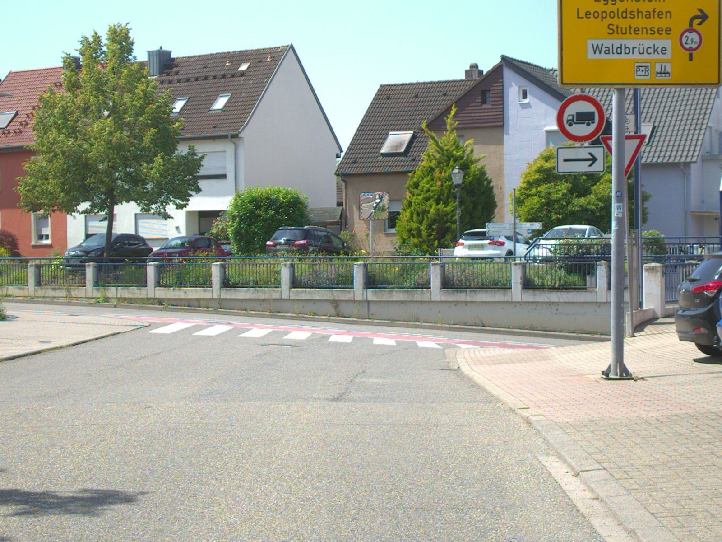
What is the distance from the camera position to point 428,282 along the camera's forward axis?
156 ft

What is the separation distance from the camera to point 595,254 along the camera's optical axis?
4598cm

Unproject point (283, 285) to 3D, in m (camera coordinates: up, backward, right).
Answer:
(-0.46, -49.80, -2.51)

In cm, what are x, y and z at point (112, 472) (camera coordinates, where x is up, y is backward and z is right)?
(-133, -1031, -166)

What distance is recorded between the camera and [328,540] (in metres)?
7.98

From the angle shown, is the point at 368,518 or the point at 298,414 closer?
the point at 368,518

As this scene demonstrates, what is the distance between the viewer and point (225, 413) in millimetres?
14437

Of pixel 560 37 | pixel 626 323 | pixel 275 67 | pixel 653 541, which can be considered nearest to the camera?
pixel 653 541

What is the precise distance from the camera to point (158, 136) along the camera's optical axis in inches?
2253

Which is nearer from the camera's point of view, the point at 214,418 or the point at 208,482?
the point at 208,482

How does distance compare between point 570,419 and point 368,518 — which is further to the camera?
point 570,419

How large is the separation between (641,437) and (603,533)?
12.4ft

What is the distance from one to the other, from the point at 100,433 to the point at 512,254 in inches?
1462

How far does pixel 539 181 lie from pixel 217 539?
53.5 meters

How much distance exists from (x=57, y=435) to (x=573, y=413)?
4728 millimetres

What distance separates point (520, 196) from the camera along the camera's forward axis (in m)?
67.6

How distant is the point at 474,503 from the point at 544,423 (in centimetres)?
410

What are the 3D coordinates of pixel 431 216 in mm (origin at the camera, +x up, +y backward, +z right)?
(2246, -63923, 2909)

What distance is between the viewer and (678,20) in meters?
18.6

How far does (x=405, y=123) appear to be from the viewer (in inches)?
2878

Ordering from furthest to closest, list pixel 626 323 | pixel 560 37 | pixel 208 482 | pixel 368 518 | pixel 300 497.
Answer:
1. pixel 626 323
2. pixel 560 37
3. pixel 208 482
4. pixel 300 497
5. pixel 368 518

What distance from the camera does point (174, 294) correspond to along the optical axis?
168 ft

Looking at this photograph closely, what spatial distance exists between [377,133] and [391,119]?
1061 millimetres
